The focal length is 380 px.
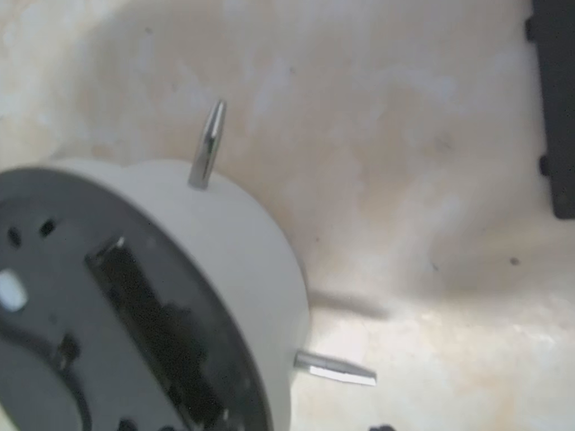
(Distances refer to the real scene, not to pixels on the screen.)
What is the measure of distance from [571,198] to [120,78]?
143 millimetres

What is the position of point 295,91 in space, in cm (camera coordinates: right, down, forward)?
(0.2, -3.4, 11.3)

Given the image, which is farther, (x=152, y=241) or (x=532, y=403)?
(x=532, y=403)

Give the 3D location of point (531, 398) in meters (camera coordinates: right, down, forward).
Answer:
(0.072, 0.051, 0.114)

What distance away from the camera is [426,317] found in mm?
119

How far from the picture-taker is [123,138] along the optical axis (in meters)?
0.144

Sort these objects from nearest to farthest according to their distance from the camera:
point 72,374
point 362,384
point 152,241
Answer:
point 152,241, point 72,374, point 362,384

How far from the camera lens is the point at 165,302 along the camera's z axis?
0.088 meters

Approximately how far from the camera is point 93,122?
0.148 m

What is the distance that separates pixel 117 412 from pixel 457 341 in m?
0.103

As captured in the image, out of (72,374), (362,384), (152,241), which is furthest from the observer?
(362,384)

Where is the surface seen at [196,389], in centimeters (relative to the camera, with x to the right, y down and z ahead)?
(-2.2, 4.0, 9.1)

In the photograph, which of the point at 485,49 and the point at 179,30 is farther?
the point at 179,30

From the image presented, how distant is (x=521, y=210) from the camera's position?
0.099 metres

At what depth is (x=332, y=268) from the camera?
0.414 ft

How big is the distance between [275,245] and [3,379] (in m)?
0.100

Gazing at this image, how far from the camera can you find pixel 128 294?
0.087 metres

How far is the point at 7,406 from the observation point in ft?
0.415

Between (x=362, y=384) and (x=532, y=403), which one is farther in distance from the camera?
(x=362, y=384)

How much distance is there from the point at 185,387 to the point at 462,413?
0.299 ft

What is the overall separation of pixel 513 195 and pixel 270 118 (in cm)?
7.1

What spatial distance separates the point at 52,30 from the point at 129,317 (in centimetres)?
11.6

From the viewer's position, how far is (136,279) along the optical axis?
3.45 inches
